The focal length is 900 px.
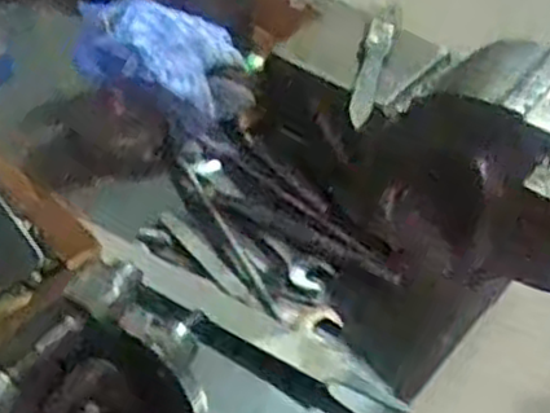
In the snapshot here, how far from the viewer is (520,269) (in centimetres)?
66.8

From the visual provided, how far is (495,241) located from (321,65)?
0.602 feet

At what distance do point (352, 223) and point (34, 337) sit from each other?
34.4cm

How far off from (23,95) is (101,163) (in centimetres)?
8.6

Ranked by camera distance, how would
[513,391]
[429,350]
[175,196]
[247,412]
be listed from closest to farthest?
[247,412], [429,350], [175,196], [513,391]

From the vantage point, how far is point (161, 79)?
2.369 ft

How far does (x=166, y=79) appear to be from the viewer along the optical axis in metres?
0.727

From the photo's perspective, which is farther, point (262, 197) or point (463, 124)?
point (262, 197)

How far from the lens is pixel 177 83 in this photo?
73.3 centimetres

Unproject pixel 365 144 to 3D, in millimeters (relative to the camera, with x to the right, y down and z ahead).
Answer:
(67, -46, 664)

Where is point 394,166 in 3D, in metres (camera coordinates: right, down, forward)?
(0.088, -0.030, 0.661)

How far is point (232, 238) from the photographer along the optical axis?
681mm

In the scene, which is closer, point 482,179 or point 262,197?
point 482,179

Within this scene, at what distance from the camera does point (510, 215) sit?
65.0 centimetres

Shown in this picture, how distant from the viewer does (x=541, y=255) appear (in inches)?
25.91

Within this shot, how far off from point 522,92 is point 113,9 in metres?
0.355

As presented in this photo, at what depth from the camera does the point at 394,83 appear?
0.651m

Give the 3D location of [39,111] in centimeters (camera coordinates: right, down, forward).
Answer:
(-18.9, -7.6, 73.5)

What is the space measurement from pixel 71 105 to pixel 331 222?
0.759 ft

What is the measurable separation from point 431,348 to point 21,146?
0.363 metres

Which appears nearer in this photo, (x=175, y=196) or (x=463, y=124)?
(x=463, y=124)

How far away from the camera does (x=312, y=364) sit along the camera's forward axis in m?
0.586

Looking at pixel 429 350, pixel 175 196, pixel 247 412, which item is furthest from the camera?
pixel 175 196
